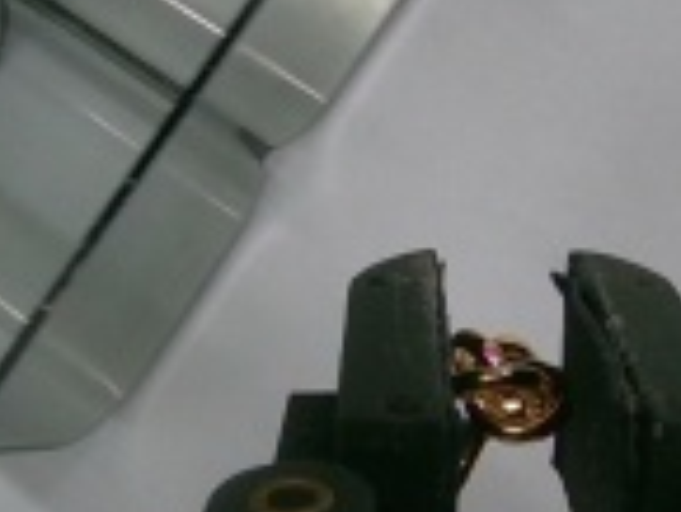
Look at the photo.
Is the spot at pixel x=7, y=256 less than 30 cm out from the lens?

yes

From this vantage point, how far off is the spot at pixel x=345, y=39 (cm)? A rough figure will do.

I'd say 18 cm.

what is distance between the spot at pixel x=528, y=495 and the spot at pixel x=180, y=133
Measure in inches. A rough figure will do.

Roughly 3 in.

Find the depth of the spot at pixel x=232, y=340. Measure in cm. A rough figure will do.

Around 18 cm.

